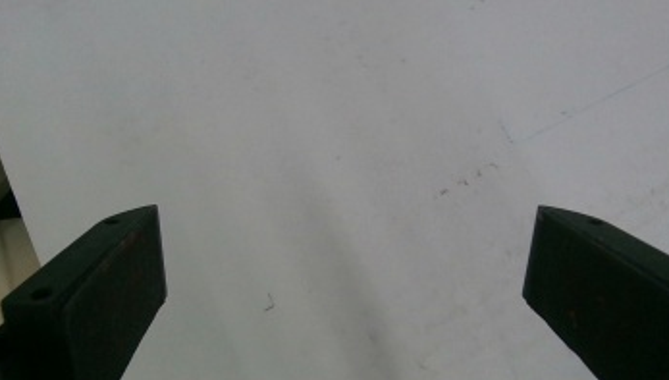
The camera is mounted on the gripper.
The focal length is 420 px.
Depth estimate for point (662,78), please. 0.257 metres
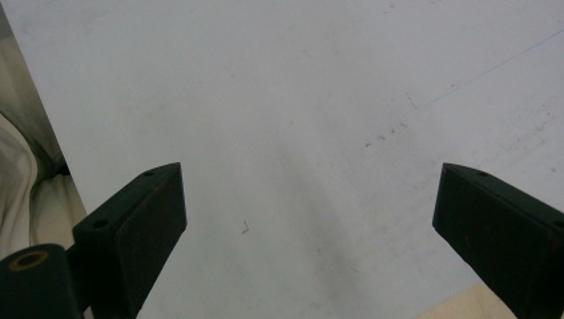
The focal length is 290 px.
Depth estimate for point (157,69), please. 0.234 metres
